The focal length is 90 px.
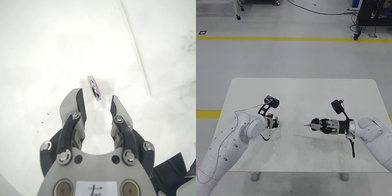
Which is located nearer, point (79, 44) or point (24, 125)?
point (79, 44)

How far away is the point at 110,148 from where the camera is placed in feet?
0.681

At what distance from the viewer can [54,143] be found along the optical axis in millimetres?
73

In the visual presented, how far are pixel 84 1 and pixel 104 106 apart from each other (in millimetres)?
199

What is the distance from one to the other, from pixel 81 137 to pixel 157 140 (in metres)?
0.212

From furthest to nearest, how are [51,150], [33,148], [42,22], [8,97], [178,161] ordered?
[178,161], [33,148], [8,97], [42,22], [51,150]

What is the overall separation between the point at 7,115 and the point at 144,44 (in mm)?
320

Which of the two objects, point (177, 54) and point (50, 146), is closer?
point (50, 146)

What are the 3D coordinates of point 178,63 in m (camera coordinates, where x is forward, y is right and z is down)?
(0.173, 0.168, -0.073)

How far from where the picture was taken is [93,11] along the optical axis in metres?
0.154

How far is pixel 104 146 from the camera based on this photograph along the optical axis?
20.6cm

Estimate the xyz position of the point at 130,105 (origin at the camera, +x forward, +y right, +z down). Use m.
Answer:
(0.188, 0.070, 0.016)

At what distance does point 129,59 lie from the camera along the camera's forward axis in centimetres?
17.1

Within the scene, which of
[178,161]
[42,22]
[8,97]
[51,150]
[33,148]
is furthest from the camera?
[178,161]

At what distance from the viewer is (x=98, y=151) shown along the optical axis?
0.681 ft

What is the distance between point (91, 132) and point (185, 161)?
83.6 cm

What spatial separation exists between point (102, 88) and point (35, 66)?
13.7cm

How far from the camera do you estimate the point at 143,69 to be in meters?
0.175

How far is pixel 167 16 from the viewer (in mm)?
156

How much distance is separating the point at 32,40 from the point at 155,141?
34.3cm

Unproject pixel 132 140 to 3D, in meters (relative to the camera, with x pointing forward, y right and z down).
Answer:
(0.071, 0.028, 0.035)

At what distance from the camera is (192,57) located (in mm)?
172
